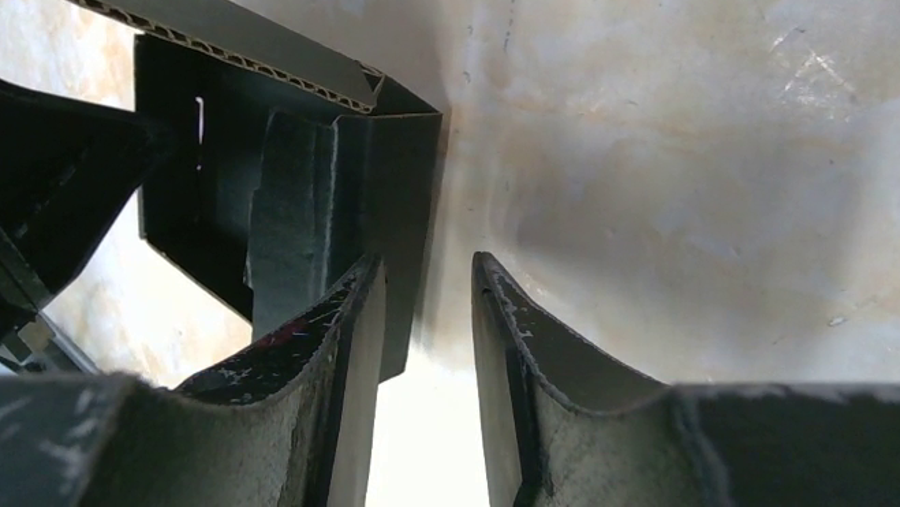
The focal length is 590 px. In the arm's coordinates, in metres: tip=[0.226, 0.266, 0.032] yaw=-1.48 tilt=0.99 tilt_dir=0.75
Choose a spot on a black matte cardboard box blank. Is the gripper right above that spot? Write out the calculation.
Black matte cardboard box blank: at (291, 186)
Going straight down, the gripper lands at: (476, 249)
Gap right in the image: about -0.033 m
Gap up in the image: about 0.018 m
Image right, in the arm's axes = (cos(yaw), sin(yaw)) = (cos(-1.48), sin(-1.48)) = (0.091, -0.996)
Image up, in the arm's axes = (-sin(yaw), cos(yaw)) = (0.996, 0.091)
Move = gap right * image right + gap up * image up = -0.033 * (0.091, -0.996) + 0.018 * (0.996, 0.091) = (0.015, 0.035) m
Goal = tip + move = (0.226, 0.266) + (0.015, 0.035) = (0.241, 0.301) m
Length of the move = sqrt(0.015^2 + 0.035^2) = 0.038 m
Lined up (within 0.02 m)? 0.038 >= 0.02, so no
